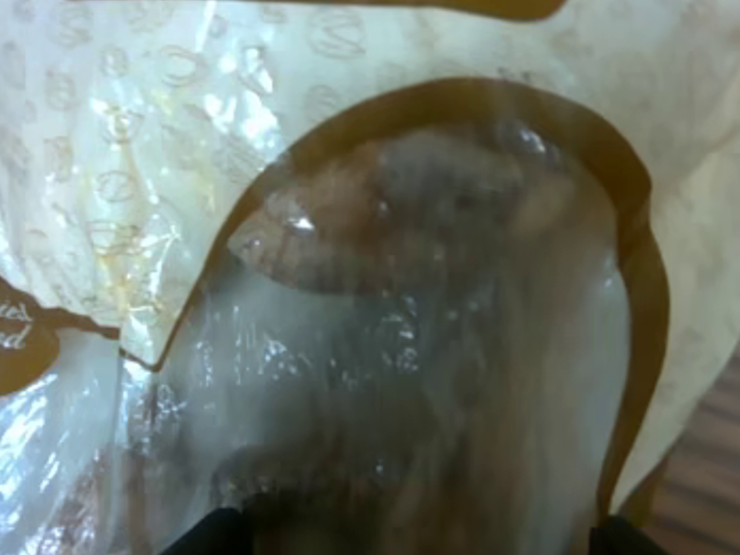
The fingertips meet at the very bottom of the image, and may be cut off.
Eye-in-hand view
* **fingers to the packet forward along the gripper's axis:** 2.6 cm
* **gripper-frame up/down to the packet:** Up: 4.6 cm
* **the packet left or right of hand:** Left
